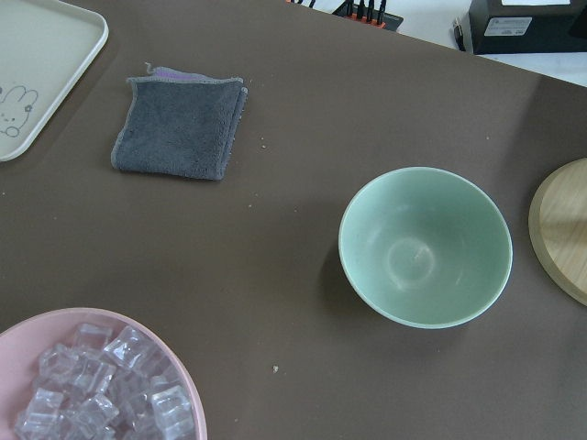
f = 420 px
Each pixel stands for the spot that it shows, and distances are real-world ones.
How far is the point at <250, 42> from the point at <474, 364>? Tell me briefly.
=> Around 416 millimeters, point to point.
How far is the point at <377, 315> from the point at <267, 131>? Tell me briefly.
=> Around 223 millimeters, point to point.
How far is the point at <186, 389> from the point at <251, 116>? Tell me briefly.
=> Around 292 millimeters, point to point.
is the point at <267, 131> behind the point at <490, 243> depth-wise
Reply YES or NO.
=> YES
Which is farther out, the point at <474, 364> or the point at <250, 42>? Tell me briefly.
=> Farther: the point at <250, 42>
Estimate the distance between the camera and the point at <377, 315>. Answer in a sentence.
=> Its depth is about 379 millimeters.
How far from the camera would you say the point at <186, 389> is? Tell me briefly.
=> 282 millimeters.
